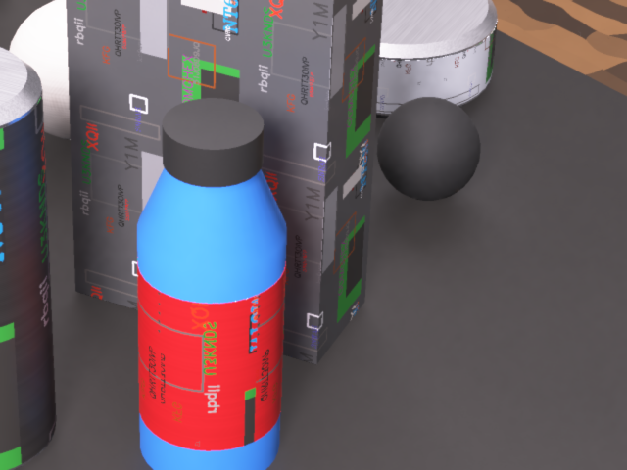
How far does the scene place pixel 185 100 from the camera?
68.2 centimetres

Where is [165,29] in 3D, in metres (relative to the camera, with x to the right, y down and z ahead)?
(-0.048, -0.066, 0.671)

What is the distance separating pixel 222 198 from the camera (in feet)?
2.005

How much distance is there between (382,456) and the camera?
67.7cm

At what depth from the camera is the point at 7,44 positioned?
900 millimetres

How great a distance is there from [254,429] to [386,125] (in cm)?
17.9

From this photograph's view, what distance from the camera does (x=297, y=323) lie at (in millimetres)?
710

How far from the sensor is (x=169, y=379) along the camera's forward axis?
2.104 ft

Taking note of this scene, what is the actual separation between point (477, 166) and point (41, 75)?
17.6cm

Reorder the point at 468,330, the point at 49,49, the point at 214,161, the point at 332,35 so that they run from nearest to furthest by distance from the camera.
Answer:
the point at 214,161 < the point at 332,35 < the point at 468,330 < the point at 49,49

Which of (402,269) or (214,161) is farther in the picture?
(402,269)

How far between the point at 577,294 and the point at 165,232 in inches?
7.88

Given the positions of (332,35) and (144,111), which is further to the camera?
(144,111)

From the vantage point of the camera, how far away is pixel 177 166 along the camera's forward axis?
0.608m

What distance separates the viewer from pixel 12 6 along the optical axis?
3.051 ft

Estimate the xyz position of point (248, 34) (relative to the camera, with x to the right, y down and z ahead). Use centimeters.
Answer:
(-2.1, -6.3, 65.8)
